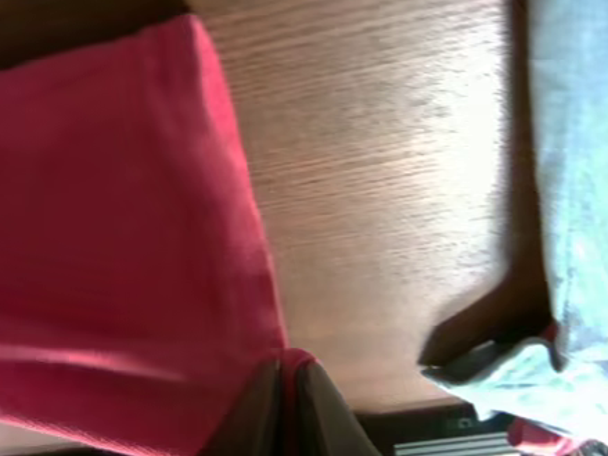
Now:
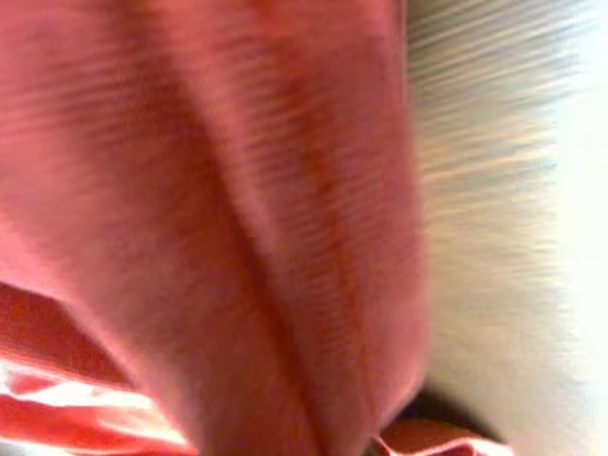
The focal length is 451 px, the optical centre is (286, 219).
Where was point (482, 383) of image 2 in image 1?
[341, 279]
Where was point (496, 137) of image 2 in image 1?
[366, 144]
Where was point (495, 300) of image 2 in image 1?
[355, 225]
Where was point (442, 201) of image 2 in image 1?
[338, 173]
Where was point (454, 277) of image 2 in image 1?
[337, 213]
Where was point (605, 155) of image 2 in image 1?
[406, 155]
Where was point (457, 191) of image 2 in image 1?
[346, 168]
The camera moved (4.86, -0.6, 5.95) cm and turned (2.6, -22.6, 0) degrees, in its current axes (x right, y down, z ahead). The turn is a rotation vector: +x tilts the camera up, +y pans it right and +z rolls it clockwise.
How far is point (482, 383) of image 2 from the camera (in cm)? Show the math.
Match in image 1: (341, 279)
Lens distortion: small
Corrected for the turn = (341, 279) rotated by (-2.6, 22.6, 0) degrees = (543, 310)
Parallax in y = 310 - 383 = -73 px
Pixels from centre = 310 - 219 = 91 px
Depth = (focal length * move down - pixels from centre * move ahead) / parallax = (451 * (-0.6) - 91 * 5.95) / (-73) = (-270.6 - 541.45) / (-73) = -812.05 / (-73) = 11.1 cm
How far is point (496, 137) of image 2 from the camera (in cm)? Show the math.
Match in image 1: (366, 144)
Lens distortion: small
Corrected for the turn = (366, 144) rotated by (-2.6, 22.6, 0) degrees = (574, 154)
Parallax in x = 574 - 496 = 78 px
Pixels from centre = 574 - 286 = 288 px
Depth = (focal length * move right - pixels from centre * move ahead) / parallax = (451 * 4.86 - 288 * 5.95) / 78 = (2191.86 - 1713.6) / 78 = 478.26 / 78 = 6.1 cm
